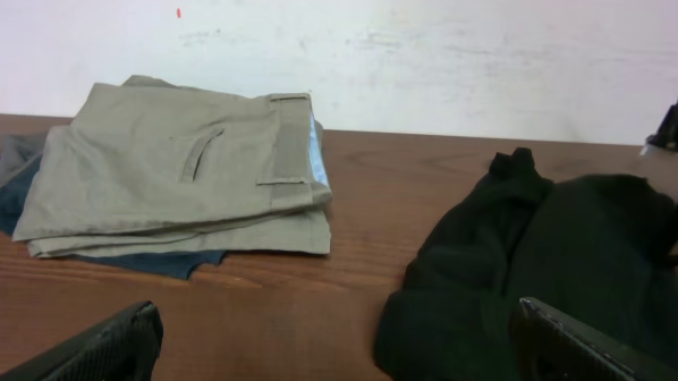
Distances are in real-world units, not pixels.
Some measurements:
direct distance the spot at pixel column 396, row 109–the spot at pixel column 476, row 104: 0.132 m
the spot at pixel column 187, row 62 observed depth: 0.555 m
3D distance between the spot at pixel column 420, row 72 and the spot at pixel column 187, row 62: 0.356 m
